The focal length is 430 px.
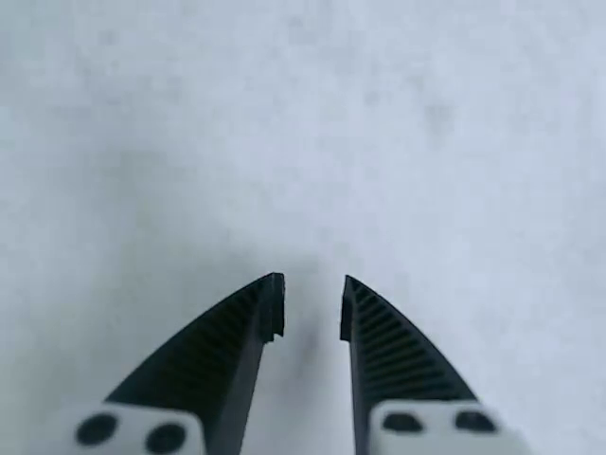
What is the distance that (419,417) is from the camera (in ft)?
0.25

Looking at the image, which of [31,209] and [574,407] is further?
[31,209]

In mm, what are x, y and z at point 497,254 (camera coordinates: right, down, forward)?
(62, 9, 144)

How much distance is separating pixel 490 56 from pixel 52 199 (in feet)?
0.58

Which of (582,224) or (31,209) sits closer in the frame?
(582,224)

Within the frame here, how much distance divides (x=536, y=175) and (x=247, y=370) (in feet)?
0.38

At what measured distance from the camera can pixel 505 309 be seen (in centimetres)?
14.0

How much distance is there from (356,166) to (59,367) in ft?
0.43

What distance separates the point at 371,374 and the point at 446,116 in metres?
0.10

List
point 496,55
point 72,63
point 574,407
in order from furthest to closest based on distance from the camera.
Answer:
point 72,63 → point 496,55 → point 574,407

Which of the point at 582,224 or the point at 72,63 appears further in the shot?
the point at 72,63

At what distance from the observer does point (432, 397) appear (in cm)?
8.2

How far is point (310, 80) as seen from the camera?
6.49 inches

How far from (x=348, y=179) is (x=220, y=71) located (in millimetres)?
69

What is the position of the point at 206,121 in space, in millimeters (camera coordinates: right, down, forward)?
(-41, -41, 167)

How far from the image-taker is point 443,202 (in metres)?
0.15

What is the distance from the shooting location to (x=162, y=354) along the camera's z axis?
0.10 metres

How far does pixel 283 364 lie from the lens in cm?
14.7

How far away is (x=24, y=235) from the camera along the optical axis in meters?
0.17

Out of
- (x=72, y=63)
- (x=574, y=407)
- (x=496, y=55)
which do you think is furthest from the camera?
(x=72, y=63)

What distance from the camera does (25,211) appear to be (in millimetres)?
171

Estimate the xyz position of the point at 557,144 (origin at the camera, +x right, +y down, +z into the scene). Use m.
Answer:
(0.084, -0.029, 0.147)

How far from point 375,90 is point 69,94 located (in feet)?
0.41
